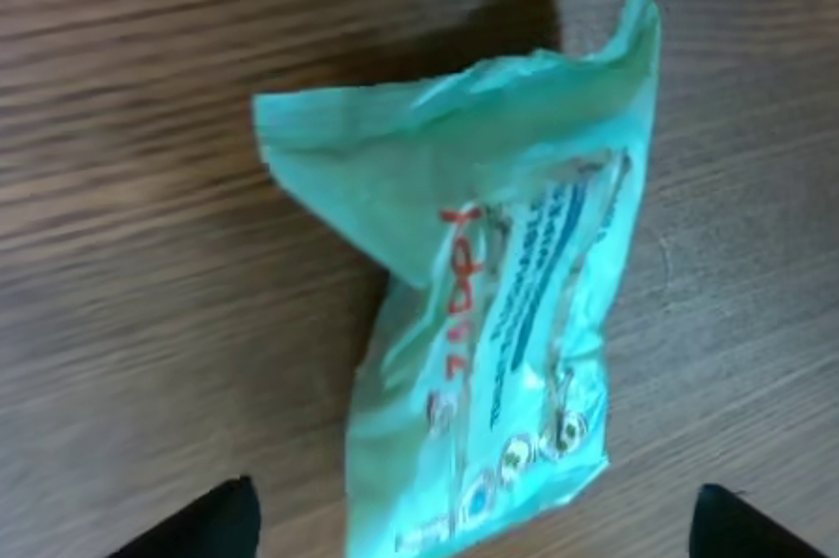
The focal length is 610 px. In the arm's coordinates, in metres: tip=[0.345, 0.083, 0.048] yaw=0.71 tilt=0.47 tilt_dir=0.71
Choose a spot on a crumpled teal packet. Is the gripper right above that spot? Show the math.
Crumpled teal packet: at (480, 328)
Going straight down, the gripper lands at: (425, 438)
Gap right in the image ≈ 0.009 m
Gap up in the image ≈ 0.023 m
Image right, in the arm's axes = (cos(yaw), sin(yaw)) = (cos(0.71), sin(0.71)) = (0.758, 0.652)
Image up, in the arm's axes = (-sin(yaw), cos(yaw)) = (-0.652, 0.758)
Move = gap right × image right + gap up × image up = 0.009 × (0.758, 0.652) + 0.023 × (-0.652, 0.758) = (-0.008, 0.023) m
Target = tip + move = (0.345, 0.083) + (-0.008, 0.023) = (0.337, 0.106) m
Distance to move = √((-0.008)² + 0.023²) = 0.024 m
Lined up (within 0.02 m)? 0.024 ≥ 0.02, so no
